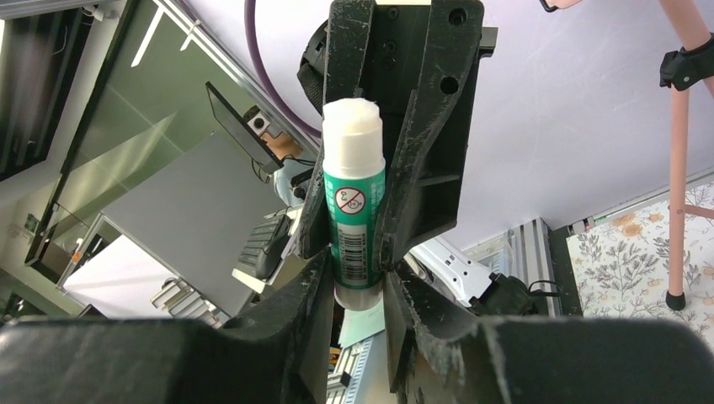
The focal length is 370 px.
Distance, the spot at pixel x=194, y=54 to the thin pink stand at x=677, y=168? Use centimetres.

approximately 297.1 cm

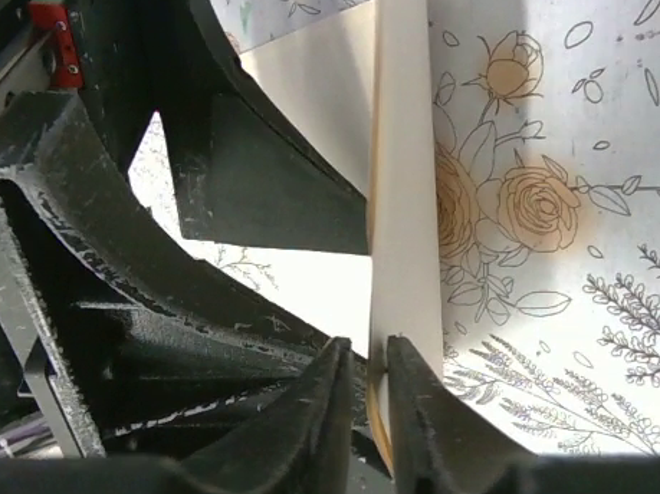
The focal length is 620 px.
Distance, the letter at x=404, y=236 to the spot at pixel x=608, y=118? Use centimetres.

approximately 6.0 cm

